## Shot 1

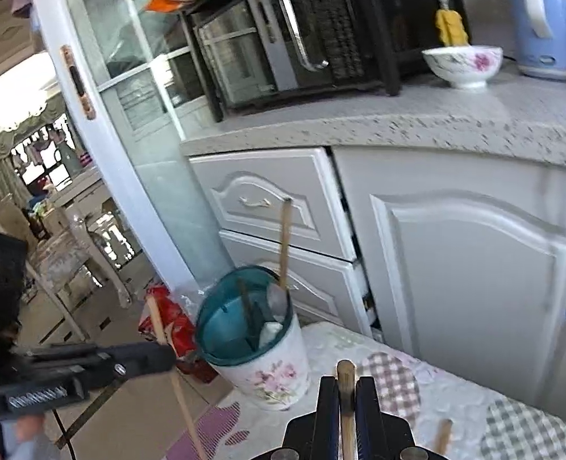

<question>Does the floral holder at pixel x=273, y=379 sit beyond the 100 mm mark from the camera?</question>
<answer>Yes</answer>
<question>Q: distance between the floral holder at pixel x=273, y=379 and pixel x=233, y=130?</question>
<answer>487 mm</answer>
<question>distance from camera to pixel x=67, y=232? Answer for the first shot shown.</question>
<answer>2109 mm</answer>
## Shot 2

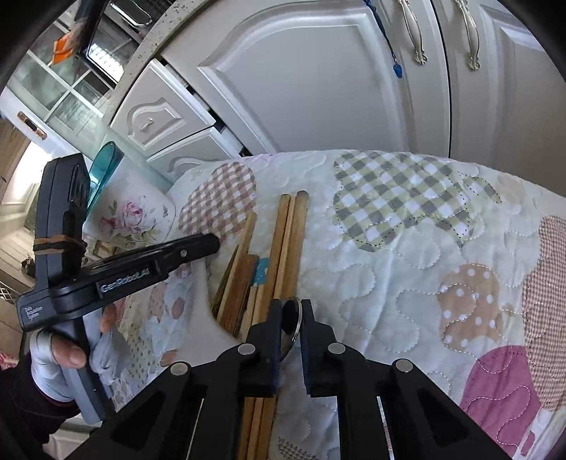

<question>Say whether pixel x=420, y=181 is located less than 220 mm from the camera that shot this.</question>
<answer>Yes</answer>
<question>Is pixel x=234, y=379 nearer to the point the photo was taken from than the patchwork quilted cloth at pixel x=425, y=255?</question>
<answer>Yes</answer>
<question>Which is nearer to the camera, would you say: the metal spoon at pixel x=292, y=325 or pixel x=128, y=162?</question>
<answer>The metal spoon at pixel x=292, y=325</answer>
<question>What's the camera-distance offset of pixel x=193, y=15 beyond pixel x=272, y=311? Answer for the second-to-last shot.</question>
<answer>385 mm</answer>
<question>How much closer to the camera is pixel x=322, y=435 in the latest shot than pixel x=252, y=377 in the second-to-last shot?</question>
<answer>254 mm</answer>
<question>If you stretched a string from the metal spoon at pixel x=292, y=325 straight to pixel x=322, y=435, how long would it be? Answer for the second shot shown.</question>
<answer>72 mm</answer>
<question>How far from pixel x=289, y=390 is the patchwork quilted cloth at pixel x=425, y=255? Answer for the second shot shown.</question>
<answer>114 mm</answer>
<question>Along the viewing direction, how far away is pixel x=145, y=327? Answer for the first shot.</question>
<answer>1231 mm</answer>
